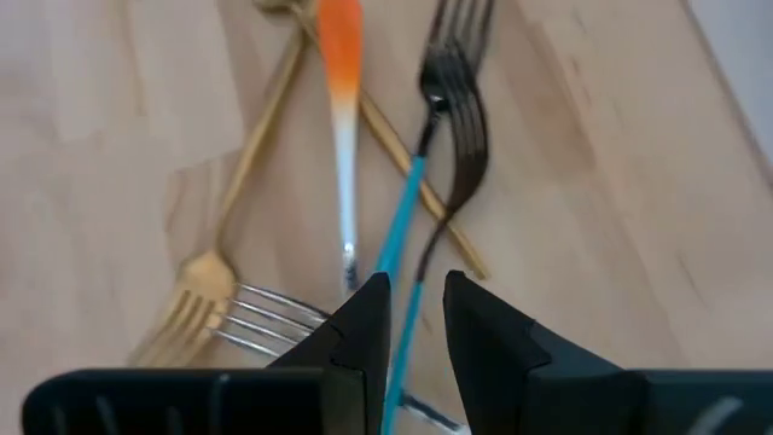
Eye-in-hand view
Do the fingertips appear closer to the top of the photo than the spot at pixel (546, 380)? Yes.
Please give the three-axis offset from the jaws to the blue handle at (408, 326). Left 0 mm, down 38 mm and forward 34 mm.
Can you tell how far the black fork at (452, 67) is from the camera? 175 mm.
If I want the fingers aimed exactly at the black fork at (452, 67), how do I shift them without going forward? Right 20 mm and up 58 mm.
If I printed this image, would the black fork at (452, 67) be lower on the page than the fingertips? No.
